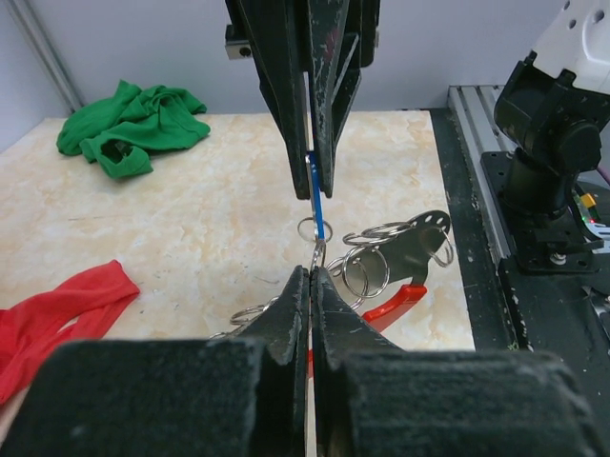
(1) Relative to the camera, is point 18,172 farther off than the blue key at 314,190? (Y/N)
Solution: Y
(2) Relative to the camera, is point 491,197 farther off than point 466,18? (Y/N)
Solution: N
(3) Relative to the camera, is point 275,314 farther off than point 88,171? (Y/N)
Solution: N
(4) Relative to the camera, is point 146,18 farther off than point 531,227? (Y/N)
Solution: Y
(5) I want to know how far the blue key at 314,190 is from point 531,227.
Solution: 31.2 cm
